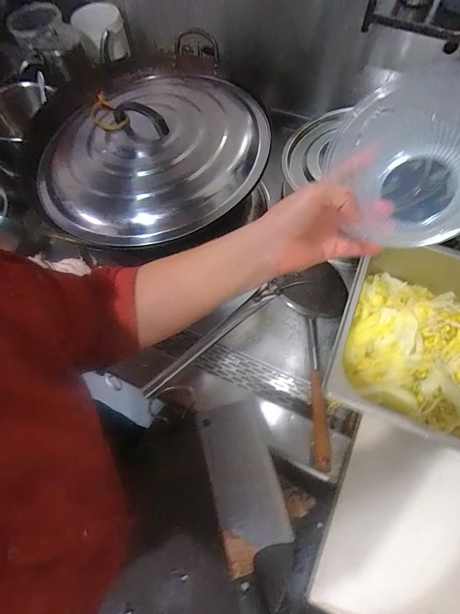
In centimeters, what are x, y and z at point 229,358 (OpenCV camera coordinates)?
(0.0, 9.1, 59.7)

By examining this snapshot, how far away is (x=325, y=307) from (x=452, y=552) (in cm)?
35.9

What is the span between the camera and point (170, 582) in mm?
413

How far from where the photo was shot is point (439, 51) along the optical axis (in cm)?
50.1

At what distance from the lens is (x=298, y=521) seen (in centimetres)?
45.8

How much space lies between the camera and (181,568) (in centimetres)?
42.0

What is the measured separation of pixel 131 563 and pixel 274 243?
43.3 centimetres

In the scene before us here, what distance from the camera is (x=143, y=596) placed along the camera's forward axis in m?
0.406

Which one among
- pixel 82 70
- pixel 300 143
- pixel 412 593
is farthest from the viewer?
pixel 82 70

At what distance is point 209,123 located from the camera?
0.675 metres

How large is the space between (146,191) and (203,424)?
0.364m

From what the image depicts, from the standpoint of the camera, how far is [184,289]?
0.333 m

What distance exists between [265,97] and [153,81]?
44.9 centimetres

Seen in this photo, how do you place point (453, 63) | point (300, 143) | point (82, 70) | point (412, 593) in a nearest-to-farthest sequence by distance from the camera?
point (412, 593) < point (453, 63) < point (300, 143) < point (82, 70)

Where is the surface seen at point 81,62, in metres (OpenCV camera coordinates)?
(-0.339, -0.560, 0.765)

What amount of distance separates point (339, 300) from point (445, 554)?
0.360m

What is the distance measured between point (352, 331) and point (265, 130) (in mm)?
363

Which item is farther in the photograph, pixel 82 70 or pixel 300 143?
pixel 82 70

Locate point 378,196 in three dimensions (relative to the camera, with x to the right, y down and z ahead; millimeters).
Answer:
(156, -116, 352)

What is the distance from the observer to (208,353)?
605 mm

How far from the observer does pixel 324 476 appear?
477 millimetres

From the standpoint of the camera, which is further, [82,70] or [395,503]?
[82,70]
